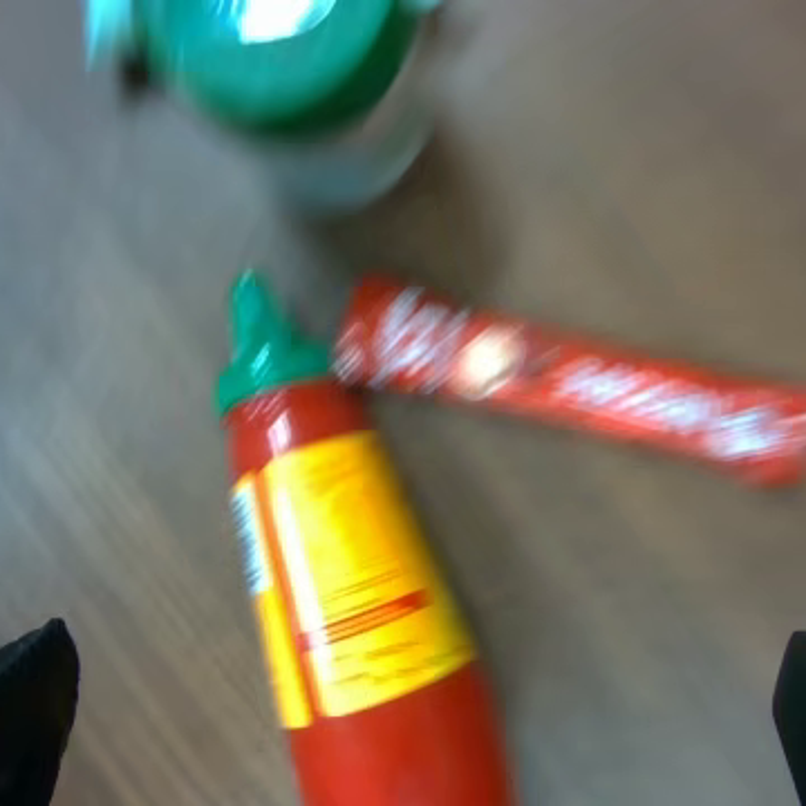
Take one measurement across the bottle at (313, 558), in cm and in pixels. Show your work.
Physical size ~ 4.9 cm
Edges: (247, 579), (416, 526)
Size in pixels = sqrt((416 - 247)**2 + (579 - 526)**2) = 177 px
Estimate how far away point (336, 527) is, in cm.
19.3
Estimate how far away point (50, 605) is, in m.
0.254
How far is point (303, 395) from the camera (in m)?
0.207
